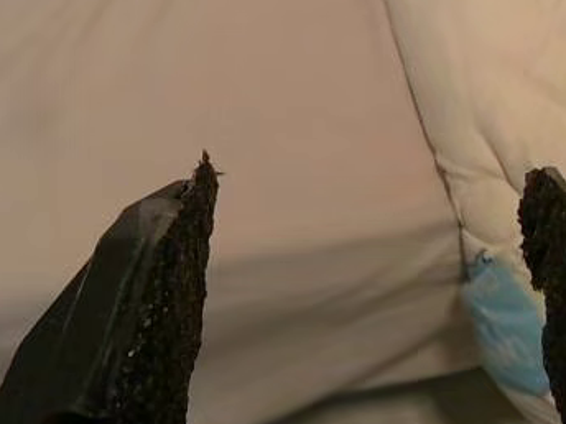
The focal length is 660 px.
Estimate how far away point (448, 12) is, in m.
0.41
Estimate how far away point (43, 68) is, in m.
0.49
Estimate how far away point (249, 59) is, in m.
0.46
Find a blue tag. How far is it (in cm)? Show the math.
Position in the image: (504, 313)
Edges: (485, 254), (528, 394)
Span in the image = sqrt((528 - 485)^2 + (394 - 254)^2) = 146 px
Real span ≈ 7.8 cm
Distance = focal length * real span / span in the image = 660 * 7.8 / 146 = 35.3 cm
